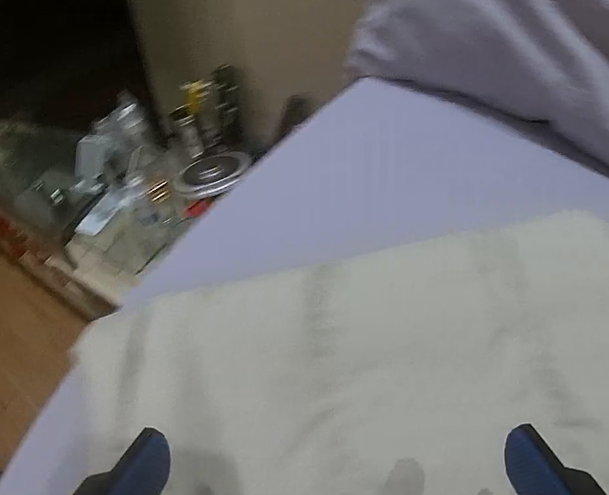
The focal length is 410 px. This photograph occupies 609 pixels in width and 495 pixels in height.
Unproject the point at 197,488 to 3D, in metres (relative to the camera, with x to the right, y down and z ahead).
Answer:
(-0.044, 0.090, 0.132)

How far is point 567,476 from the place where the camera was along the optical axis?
0.068m

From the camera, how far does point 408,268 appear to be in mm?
205

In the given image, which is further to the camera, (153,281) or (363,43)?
(363,43)

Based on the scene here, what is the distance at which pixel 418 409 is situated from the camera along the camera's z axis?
15.6cm

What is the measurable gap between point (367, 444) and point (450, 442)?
3.6cm

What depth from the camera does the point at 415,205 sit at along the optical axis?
27.8cm

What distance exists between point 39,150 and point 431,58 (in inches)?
48.90

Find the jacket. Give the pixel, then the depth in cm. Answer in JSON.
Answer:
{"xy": [407, 384], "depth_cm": 16.3}

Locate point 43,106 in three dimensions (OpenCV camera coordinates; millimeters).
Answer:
(-682, -400, 856)

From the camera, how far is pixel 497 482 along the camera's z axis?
132 mm

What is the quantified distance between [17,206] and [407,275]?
1118 millimetres

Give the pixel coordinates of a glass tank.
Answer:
(32, 180)

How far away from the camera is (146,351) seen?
0.544 feet

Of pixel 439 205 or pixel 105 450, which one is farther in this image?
pixel 439 205

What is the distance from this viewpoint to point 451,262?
206 millimetres

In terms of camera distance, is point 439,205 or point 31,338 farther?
point 31,338

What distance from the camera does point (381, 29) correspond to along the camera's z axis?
0.387 meters

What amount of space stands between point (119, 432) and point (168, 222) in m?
0.572
